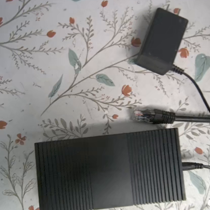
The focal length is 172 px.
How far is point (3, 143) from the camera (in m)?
0.19
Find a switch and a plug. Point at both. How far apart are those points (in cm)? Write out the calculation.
Switch: at (109, 171), depth ≈ 16.7 cm
Plug: at (142, 115), depth ≈ 18.2 cm
Offset in the image plane ≈ 6.3 cm
Depth offset = 18.2 − 16.7 = 1.5 cm
Total distance = √(offset in the image plane² + depth offset²) = √(6.3² + 1.5²) = 6.5 cm
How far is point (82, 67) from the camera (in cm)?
19.4
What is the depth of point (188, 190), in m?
0.19
